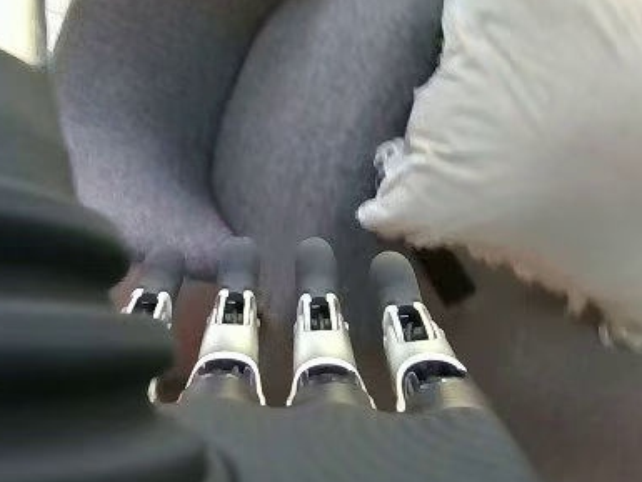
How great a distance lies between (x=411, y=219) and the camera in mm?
608

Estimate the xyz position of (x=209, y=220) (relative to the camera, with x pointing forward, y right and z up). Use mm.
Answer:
(756, -175, 30)

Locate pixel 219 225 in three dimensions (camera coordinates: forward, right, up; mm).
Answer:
(759, -159, 22)

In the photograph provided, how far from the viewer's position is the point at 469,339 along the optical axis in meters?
0.893

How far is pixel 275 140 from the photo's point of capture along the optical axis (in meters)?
0.719

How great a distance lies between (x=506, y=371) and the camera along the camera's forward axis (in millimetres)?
833

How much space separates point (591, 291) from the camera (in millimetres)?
677

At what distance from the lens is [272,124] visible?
739 millimetres

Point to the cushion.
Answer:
(589,155)

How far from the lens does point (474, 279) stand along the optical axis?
901mm

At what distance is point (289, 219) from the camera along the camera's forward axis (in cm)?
66.5
